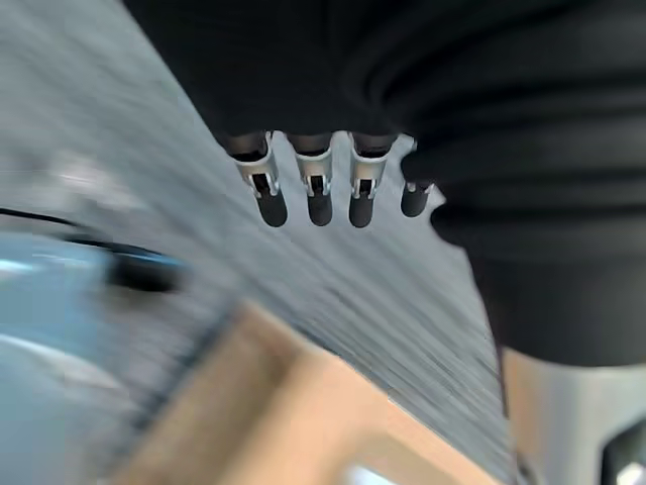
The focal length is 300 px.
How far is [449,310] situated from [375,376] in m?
0.235

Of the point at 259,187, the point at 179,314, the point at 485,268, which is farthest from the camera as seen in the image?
the point at 179,314

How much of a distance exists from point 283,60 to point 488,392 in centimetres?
88.0

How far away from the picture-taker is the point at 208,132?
56.8 centimetres

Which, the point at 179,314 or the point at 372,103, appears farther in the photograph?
the point at 179,314

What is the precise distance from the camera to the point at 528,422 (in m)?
0.087

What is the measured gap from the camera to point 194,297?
55.2 centimetres

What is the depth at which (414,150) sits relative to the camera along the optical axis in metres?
0.067

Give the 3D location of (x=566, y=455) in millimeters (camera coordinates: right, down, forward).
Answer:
(62, 54, 81)

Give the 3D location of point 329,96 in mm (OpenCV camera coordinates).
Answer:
(-1, -39, 76)

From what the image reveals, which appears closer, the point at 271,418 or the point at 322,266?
the point at 271,418

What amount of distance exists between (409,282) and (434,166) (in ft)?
2.115

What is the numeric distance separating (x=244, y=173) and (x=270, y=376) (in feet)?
0.441

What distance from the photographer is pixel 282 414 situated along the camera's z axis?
0.165m

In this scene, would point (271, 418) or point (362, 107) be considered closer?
point (362, 107)

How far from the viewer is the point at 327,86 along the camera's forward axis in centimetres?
7.3

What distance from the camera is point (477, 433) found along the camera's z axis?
735 mm

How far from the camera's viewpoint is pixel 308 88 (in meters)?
0.076

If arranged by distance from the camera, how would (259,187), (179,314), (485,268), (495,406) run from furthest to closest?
1. (495,406)
2. (179,314)
3. (259,187)
4. (485,268)

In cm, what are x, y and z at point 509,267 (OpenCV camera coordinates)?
(3.6, 0.3, 6.2)

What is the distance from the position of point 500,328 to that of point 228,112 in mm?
94

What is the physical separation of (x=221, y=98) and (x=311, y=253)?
20.78 inches

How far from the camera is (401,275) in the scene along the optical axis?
0.676 m
